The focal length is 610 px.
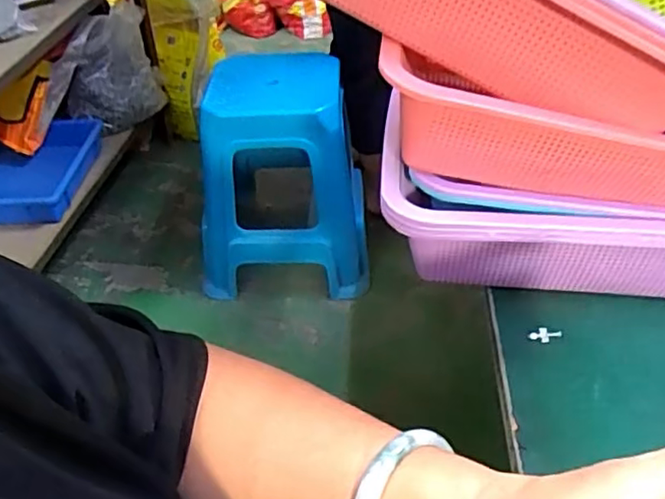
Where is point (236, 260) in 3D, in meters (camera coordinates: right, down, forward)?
(-0.218, 0.025, 1.373)

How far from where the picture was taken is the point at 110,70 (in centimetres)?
154.3

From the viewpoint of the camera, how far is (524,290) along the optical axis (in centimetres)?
47.4

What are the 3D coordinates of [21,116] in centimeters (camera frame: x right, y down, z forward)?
(-75.8, -32.3, 145.5)

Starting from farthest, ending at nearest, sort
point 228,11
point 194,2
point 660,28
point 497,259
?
1. point 228,11
2. point 194,2
3. point 497,259
4. point 660,28

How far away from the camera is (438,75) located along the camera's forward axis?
15.43 inches

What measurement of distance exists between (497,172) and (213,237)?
103.1 centimetres

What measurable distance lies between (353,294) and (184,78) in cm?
84.5

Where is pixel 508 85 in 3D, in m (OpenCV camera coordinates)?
(0.106, -0.099, 0.375)

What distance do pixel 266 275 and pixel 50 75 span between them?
2.303ft

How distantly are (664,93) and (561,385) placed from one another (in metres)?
0.19

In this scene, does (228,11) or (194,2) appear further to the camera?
(228,11)

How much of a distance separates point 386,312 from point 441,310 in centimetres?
12.9

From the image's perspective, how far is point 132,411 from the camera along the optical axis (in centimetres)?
26.2

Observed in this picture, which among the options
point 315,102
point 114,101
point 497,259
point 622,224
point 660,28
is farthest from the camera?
point 114,101

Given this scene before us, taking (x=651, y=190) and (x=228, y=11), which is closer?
(x=651, y=190)

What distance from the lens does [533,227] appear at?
40.1 cm

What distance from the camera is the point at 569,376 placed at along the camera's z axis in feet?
1.39

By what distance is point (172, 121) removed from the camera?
1.85 m

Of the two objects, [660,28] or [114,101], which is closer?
[660,28]

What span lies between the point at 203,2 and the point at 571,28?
5.206ft

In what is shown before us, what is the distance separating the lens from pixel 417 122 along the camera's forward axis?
40.2 centimetres

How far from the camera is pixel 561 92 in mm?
359
